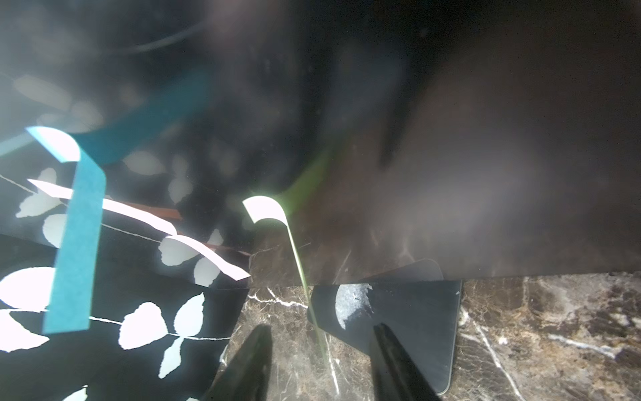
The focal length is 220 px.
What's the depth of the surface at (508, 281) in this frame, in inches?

roughly 10.9 inches

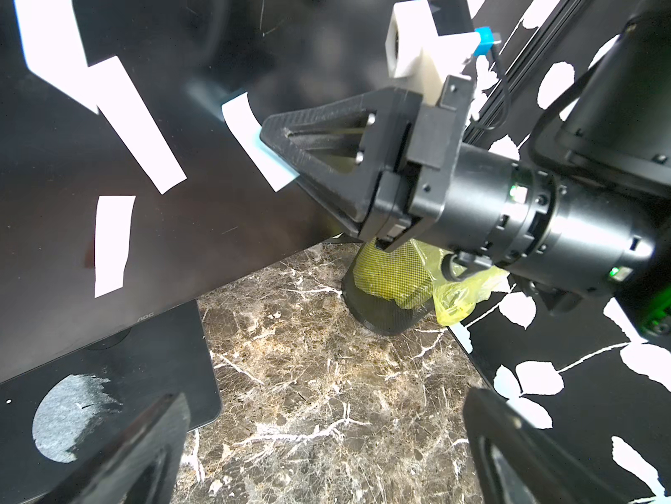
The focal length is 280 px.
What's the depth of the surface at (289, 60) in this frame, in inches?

roughly 7.5 inches

